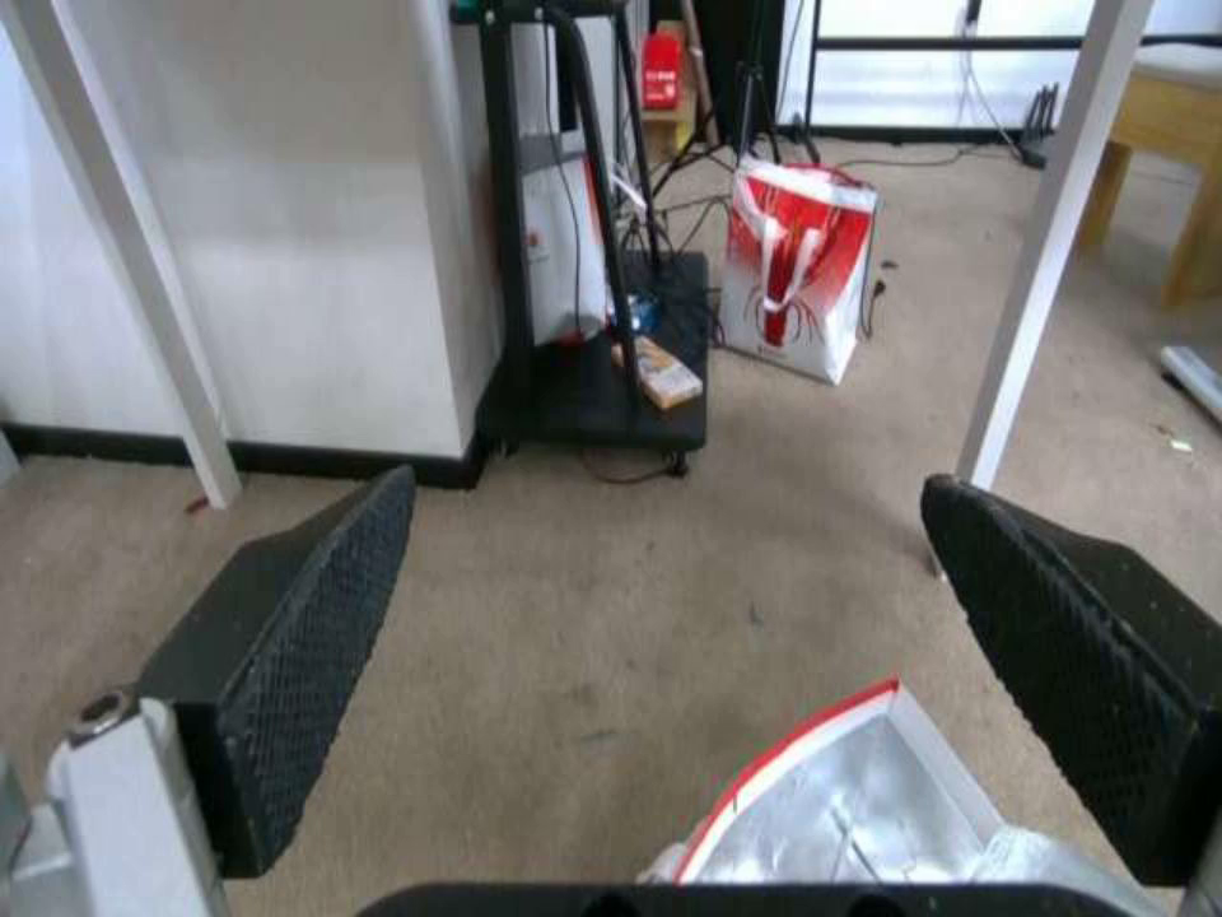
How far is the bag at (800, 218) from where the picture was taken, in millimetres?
Approximately 1212 mm
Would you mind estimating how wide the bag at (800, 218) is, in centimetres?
Approximately 28.2 cm
